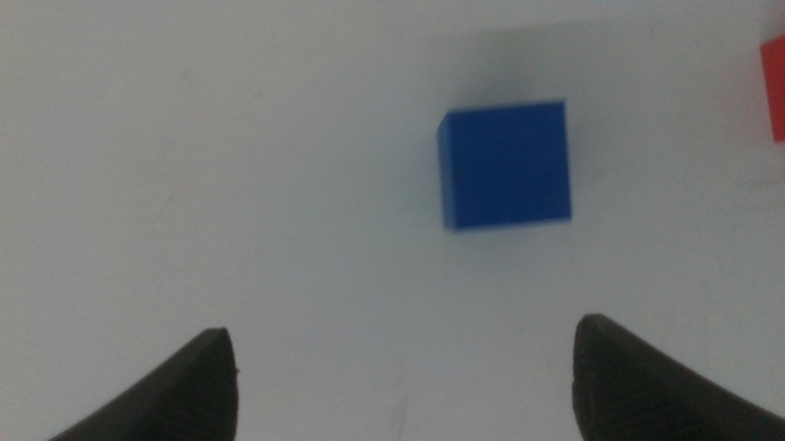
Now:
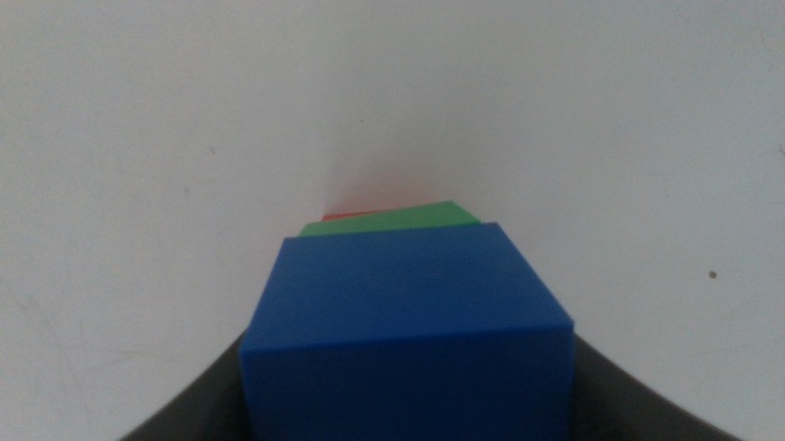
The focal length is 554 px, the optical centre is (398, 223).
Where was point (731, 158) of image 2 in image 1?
out of view
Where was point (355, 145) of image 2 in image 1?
out of view
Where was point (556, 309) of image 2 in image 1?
on the gripper
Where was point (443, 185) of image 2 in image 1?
out of view
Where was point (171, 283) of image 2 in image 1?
[639, 99]
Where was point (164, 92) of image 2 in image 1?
out of view
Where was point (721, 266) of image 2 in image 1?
out of view
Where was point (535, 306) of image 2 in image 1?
on the gripper
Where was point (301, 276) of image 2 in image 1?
moved
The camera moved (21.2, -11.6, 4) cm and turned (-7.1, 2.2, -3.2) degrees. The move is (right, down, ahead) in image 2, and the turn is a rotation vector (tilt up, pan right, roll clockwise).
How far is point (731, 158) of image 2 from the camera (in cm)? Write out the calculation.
In image 1: out of view, so can't triangulate
Depth by eye ≈ 23.9 cm
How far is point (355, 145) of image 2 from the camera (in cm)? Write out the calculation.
In image 1: out of view, so can't triangulate
Depth by eye ≈ 23.3 cm
